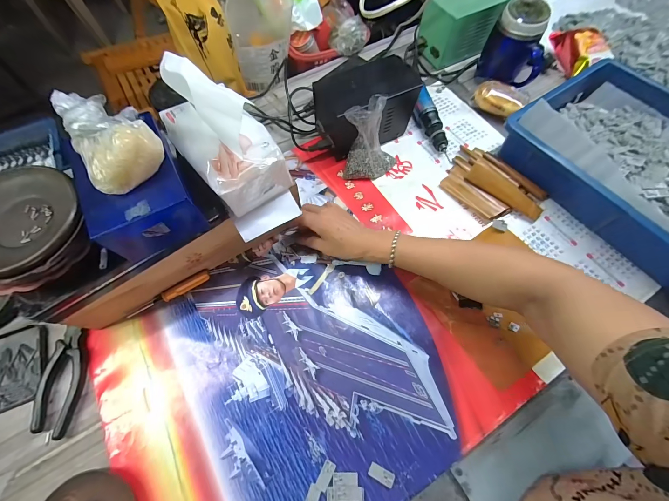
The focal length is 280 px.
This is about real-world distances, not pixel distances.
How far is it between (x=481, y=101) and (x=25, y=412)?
0.882 metres

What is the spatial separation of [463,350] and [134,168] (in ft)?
1.421

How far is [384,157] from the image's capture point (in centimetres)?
50.8

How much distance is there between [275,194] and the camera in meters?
0.368

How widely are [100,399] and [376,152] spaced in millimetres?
536

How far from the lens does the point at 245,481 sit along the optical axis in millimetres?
327

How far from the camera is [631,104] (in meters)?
0.541

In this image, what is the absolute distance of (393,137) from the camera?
54.5cm

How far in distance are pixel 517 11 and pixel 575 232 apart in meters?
0.407

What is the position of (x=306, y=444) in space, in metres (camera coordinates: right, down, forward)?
(-0.034, 0.236, 0.341)

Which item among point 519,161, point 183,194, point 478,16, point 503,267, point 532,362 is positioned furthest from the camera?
point 478,16

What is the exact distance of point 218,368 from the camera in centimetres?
38.0

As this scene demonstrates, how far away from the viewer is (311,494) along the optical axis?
1.047 ft

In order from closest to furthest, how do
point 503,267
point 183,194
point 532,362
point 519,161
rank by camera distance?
point 183,194
point 503,267
point 532,362
point 519,161

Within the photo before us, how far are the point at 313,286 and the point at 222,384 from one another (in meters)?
0.179

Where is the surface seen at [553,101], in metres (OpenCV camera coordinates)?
(0.430, -0.292, 0.551)

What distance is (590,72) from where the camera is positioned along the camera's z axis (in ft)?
1.762

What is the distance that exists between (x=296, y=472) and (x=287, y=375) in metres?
0.106

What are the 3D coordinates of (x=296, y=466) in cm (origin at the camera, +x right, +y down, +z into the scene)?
(-4.5, 25.7, 33.3)

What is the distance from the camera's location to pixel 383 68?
47.3 centimetres

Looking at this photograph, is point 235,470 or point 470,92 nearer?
point 235,470

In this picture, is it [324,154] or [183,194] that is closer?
[183,194]

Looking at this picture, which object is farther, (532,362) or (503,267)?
(532,362)
